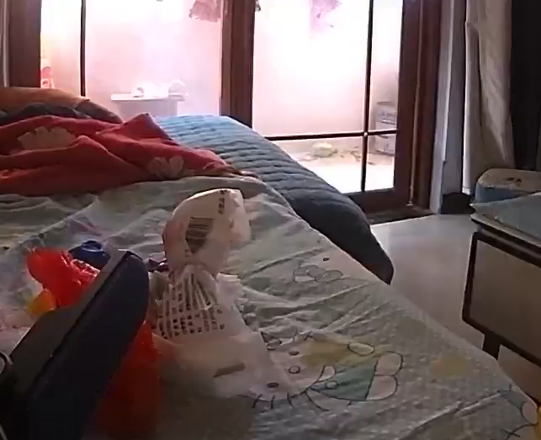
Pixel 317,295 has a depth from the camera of 44.8 centimetres.
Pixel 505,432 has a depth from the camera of 27.9 centimetres.
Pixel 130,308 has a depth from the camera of 11.0 centimetres.
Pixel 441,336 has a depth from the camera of 38.0 centimetres.
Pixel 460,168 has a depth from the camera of 212.3 centimetres.
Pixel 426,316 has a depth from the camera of 41.0 centimetres.
